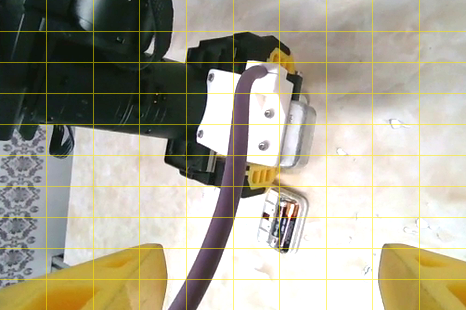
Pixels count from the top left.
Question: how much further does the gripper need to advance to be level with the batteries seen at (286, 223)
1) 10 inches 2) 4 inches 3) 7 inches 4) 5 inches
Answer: 3

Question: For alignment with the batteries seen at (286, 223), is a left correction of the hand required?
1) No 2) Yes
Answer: 1

